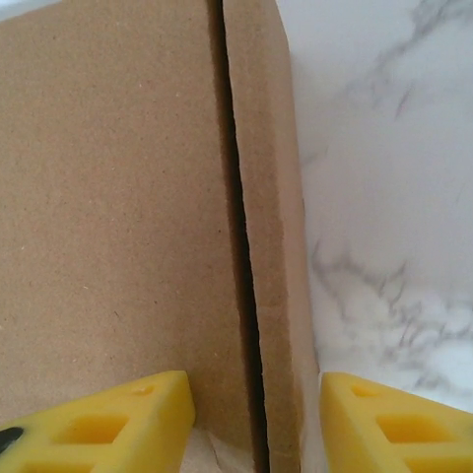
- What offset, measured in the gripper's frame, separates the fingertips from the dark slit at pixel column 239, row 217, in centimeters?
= left by 0 / up by 4 / forward by 1
